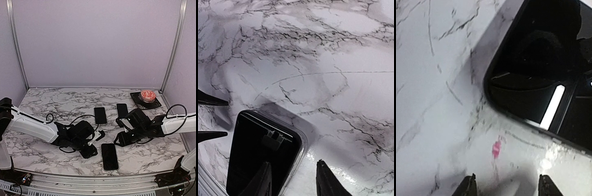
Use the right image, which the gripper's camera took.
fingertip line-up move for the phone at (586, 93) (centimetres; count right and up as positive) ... +3.5, +4.5
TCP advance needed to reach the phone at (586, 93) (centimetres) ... 1.3
